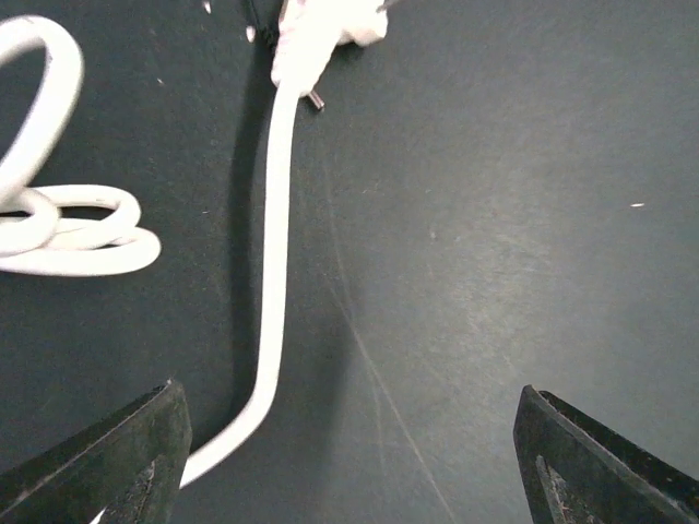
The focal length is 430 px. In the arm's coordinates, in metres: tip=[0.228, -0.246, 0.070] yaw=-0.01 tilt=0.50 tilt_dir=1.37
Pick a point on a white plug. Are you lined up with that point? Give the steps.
White plug: at (322, 33)
Going straight down, the gripper lands at: (337, 362)
Offset right in the picture ≈ -0.006 m
Offset up in the picture ≈ 0.109 m
Picture right, in the arm's axes = (cos(yaw), sin(yaw)) = (cos(-0.01), sin(-0.01)) = (1.000, -0.010)
Picture up, in the arm's axes = (-sin(yaw), cos(yaw)) = (0.010, 1.000)
Move = offset right * picture right + offset up * picture up = -0.006 * (1.000, -0.010) + 0.109 * (0.010, 1.000) = (-0.005, 0.109) m
New position = tip + move = (0.228, -0.246) + (-0.005, 0.109) = (0.223, -0.137) m
Length of the move = sqrt((-0.005)^2 + 0.109^2) = 0.109 m
Lined up (within 0.02 m)? 0.109 >= 0.02, so no
